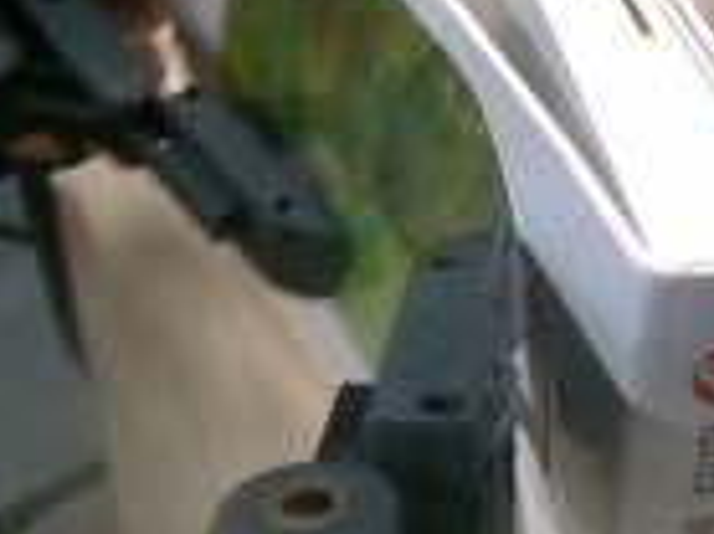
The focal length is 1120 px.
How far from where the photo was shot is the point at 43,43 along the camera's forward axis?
7.89 inches

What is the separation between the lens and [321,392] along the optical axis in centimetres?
26.5

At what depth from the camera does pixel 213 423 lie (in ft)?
0.906

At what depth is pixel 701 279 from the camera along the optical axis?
75mm

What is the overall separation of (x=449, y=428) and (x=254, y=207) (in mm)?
127

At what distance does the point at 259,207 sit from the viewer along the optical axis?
190 millimetres

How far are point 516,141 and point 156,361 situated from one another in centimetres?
21.7

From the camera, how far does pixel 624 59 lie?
0.095 m

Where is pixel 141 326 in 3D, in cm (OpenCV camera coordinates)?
(-5.7, 1.6, 31.9)

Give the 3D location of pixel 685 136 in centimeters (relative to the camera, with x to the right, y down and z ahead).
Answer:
(2.6, -1.0, 8.6)

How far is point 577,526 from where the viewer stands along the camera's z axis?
3.81 inches

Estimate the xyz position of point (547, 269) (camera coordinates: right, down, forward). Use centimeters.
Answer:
(1.6, 0.0, 9.5)

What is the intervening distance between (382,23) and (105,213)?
0.230m

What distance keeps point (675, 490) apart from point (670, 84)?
0.110 feet

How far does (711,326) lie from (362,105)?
0.099 meters

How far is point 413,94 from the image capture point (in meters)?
0.151

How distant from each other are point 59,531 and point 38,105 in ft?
0.765

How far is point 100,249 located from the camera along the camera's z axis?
35.7 centimetres
